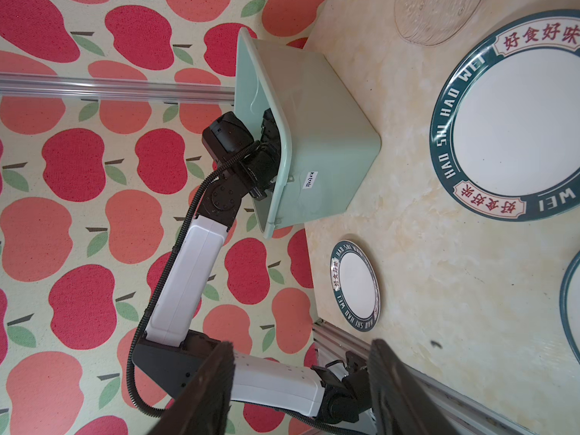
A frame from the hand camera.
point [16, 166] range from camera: 0.646 m
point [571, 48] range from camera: 0.202 m
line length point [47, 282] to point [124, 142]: 0.373 m
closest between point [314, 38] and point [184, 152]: point [314, 38]
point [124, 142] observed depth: 0.732 m
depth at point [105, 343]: 0.664 m
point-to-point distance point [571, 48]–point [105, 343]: 0.936 m
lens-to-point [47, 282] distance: 0.639 m
